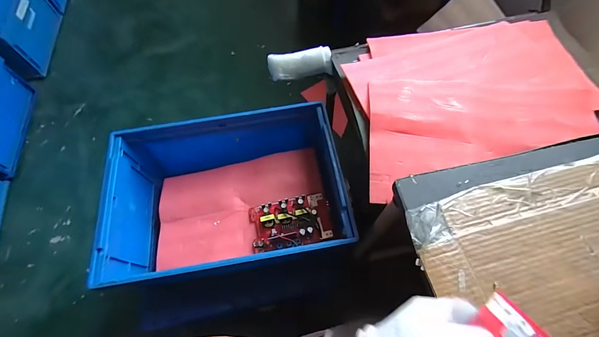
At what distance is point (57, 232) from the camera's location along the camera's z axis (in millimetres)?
1195

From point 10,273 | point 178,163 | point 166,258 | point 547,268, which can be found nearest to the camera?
point 547,268

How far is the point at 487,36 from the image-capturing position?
681 mm

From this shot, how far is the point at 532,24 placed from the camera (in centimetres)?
69.4

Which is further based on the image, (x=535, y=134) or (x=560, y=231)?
(x=535, y=134)

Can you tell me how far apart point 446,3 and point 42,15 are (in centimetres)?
195.3

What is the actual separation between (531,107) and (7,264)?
1.787 meters

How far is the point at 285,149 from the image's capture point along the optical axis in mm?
826

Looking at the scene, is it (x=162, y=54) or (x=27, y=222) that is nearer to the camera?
(x=27, y=222)

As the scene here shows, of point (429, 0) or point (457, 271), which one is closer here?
point (457, 271)

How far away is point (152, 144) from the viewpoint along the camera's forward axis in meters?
0.754

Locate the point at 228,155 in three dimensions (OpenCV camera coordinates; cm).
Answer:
(-21.0, -3.7, 83.5)

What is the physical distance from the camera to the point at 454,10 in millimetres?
935

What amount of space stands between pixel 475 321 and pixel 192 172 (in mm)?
736

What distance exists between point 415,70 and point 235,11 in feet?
4.432

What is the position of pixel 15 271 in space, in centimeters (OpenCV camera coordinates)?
(-113.0, 40.8, 112.6)

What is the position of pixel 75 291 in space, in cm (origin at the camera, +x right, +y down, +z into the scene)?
(-85.6, 47.0, 108.1)

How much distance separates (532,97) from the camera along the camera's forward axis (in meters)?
0.576

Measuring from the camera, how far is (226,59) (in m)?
1.522

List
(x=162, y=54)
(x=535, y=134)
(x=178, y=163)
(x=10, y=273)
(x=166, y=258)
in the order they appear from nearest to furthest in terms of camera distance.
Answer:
(x=535, y=134), (x=166, y=258), (x=178, y=163), (x=10, y=273), (x=162, y=54)

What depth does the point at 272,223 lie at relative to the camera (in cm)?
72.3

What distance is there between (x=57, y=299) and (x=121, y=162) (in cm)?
78.0

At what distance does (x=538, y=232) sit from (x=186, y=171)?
0.790 m
